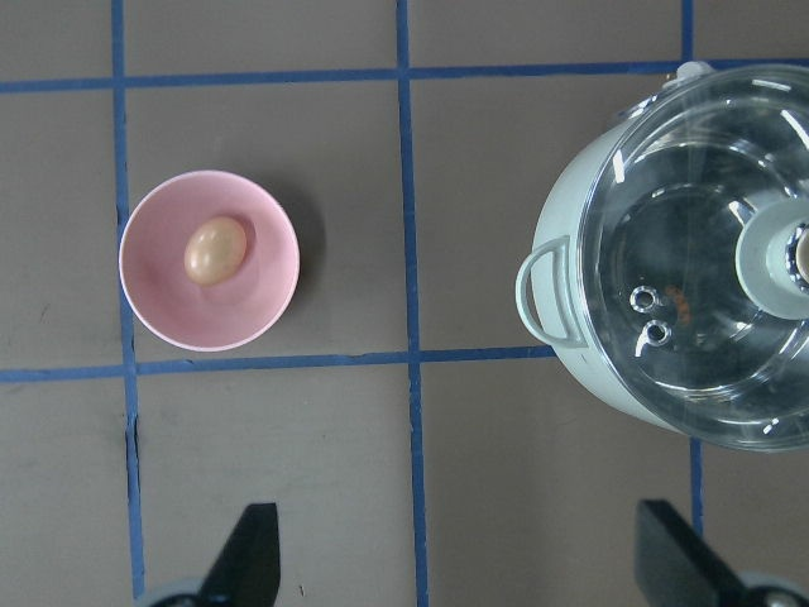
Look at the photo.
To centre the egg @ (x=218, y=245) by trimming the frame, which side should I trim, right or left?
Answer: right
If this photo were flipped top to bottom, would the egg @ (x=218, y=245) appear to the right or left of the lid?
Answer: left
